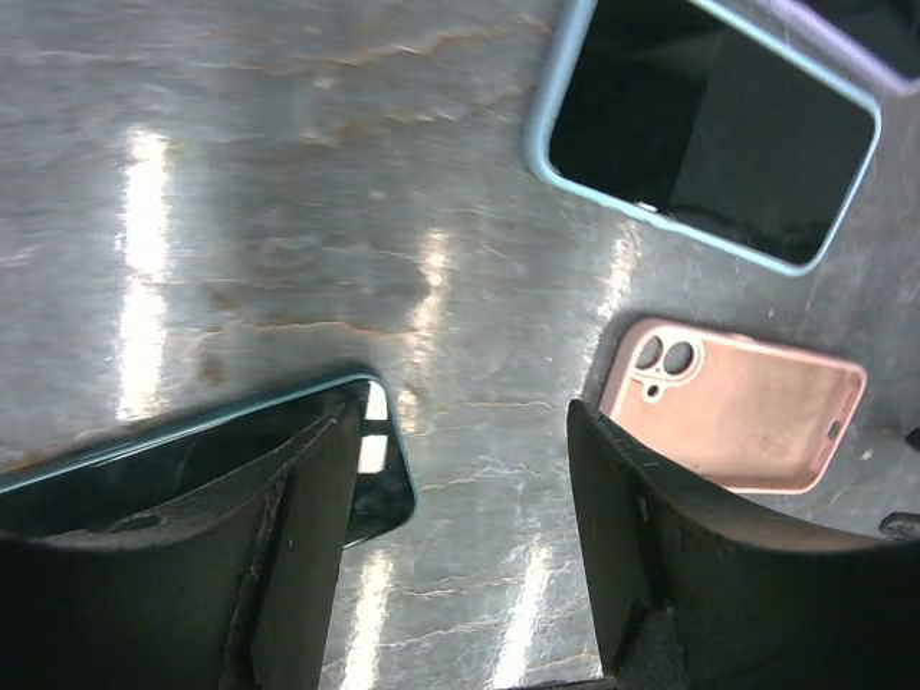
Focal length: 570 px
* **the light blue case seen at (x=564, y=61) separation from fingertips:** 12 cm.
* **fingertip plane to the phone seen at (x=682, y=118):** 11 cm.
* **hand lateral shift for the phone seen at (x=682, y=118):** Right: 8 cm.
